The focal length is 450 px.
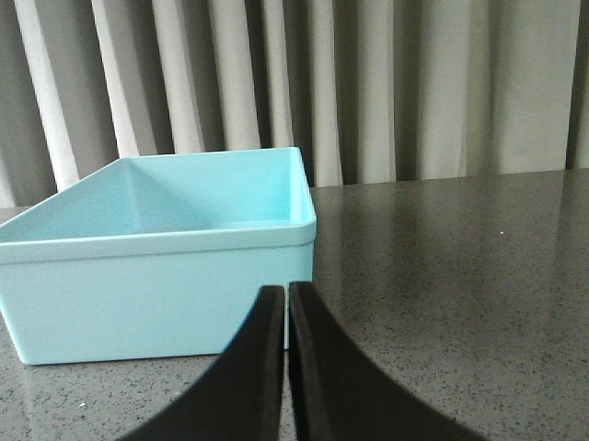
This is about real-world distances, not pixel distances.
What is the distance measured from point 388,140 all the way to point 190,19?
0.364 m

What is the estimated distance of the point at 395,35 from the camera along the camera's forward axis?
0.701m

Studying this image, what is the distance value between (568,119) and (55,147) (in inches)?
32.57

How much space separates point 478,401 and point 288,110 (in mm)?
533

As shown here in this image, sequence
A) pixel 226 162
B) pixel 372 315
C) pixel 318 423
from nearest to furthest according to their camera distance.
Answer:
pixel 318 423, pixel 372 315, pixel 226 162

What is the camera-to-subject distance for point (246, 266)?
0.306 m

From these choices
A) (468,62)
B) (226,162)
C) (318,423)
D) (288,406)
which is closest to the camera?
(318,423)

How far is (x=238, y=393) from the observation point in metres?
0.069

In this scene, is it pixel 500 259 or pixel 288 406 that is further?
pixel 500 259

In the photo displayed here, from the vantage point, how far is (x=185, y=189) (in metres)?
0.596

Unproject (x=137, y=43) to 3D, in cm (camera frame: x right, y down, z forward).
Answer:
(-24.6, -24.5, 71.0)

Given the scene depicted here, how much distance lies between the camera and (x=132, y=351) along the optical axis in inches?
12.88

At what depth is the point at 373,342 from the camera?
1.115 feet

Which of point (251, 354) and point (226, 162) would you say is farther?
point (226, 162)

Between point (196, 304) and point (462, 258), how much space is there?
28.7 cm

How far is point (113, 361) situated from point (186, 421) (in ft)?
1.016

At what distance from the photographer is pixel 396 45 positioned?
709 mm

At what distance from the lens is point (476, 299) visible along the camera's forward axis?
1.276ft

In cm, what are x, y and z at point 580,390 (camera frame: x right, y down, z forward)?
(17.5, 11.7, 27.9)

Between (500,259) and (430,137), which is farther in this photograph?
(430,137)

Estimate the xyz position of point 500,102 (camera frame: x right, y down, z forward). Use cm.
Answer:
(33.2, -15.9, 73.6)

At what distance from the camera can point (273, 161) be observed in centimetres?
58.9

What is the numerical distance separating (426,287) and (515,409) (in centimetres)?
15.3
